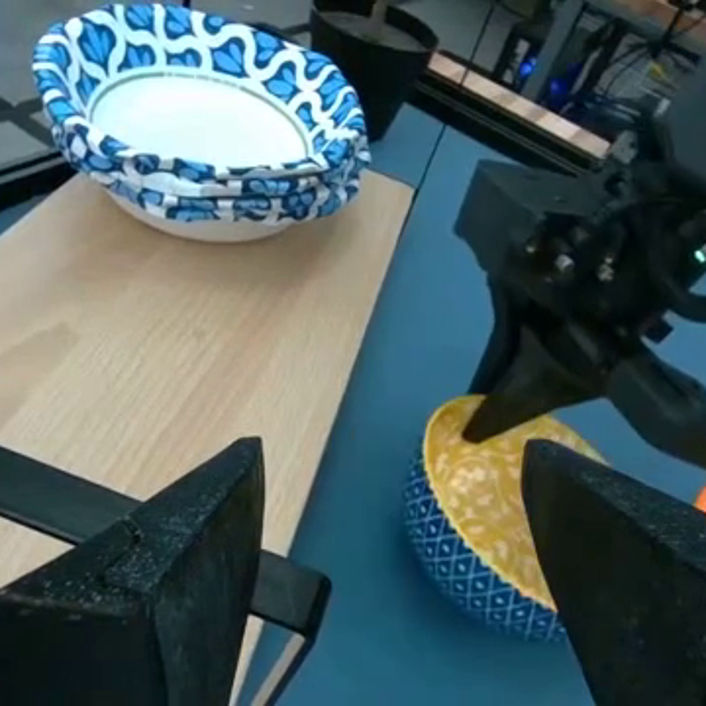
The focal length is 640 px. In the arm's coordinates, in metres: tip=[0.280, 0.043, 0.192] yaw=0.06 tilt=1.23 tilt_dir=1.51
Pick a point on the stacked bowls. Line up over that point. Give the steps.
Stacked bowls: pixel (218, 148)
Spot straight below the gripper: below the image
Gap right in the image ≈ -0.057 m
Gap up in the image ≈ 0.332 m
Image right, in the arm's axes = (cos(yaw), sin(yaw)) = (cos(0.06), sin(0.06)) = (0.998, 0.060)
Image up, in the arm's axes = (-sin(yaw), cos(yaw)) = (-0.060, 0.998)
Move = gap right × image right + gap up × image up = -0.057 × (0.998, 0.060) + 0.332 × (-0.060, 0.998) = (-0.077, 0.328) m
New position = tip + move = (0.280, 0.043) + (-0.077, 0.328) = (0.203, 0.371) m
Distance to move = √((-0.077)² + 0.328²) = 0.337 m
Lined up before the move (within 0.02 m)? 0.337 ≥ 0.02, so no
